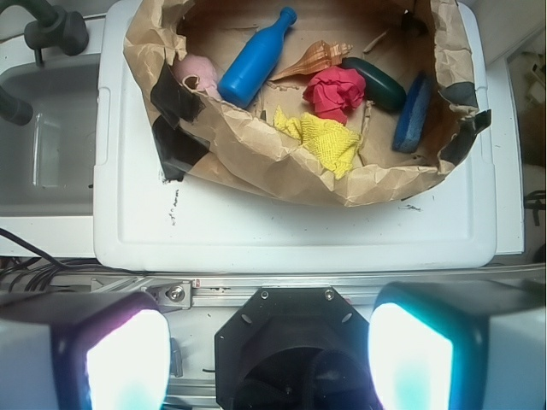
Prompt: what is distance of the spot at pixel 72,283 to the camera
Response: 0.285 m

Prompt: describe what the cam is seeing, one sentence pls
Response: An open brown paper bag patched with black tape sits on a white surface with a blue bottle, a seashell, crumpled red and yellow pieces and other small items inside, with gripper parts at the bottom of the frame and a grey basin on the left.

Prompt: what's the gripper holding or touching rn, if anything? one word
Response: Nothing

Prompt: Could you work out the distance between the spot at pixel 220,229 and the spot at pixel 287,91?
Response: 0.152 m

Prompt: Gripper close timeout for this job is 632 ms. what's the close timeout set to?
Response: 632 ms

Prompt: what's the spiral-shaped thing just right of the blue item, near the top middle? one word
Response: Seashell

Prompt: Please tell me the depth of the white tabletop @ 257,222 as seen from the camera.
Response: 0.273 m

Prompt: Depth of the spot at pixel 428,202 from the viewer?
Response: 0.271 m

